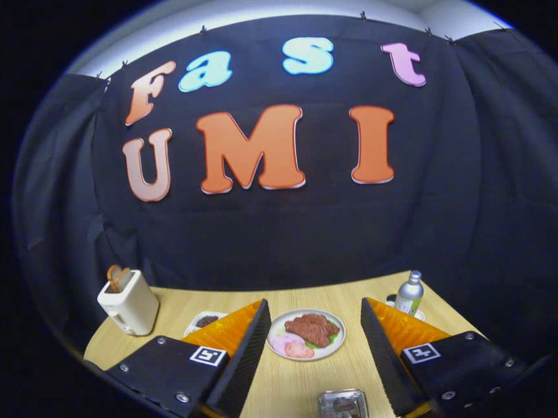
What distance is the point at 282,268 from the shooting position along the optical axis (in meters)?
0.78

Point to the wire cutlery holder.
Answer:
[343,408]

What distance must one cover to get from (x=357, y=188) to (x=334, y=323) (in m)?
0.48

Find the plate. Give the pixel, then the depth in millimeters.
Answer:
(307, 334), 413 millimeters

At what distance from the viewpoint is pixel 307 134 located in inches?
24.26

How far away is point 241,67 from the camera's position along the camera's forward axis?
564mm

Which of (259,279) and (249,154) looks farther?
(259,279)

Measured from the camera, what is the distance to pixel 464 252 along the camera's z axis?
2.071 ft

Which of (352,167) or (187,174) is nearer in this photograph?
(352,167)

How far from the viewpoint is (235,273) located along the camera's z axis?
2.672 ft

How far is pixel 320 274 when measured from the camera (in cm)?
77.3

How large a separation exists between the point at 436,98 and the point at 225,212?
3.018 feet

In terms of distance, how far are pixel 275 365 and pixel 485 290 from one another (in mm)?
848

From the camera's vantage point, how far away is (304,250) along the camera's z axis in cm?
74.6

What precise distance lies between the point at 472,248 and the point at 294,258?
76.2 centimetres

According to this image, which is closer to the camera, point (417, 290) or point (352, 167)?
point (417, 290)

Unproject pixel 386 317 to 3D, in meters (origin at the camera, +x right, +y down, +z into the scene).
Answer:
(0.059, 0.073, 0.094)

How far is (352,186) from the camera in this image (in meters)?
0.65

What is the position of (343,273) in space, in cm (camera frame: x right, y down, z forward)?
(24.6, 29.2, 76.3)
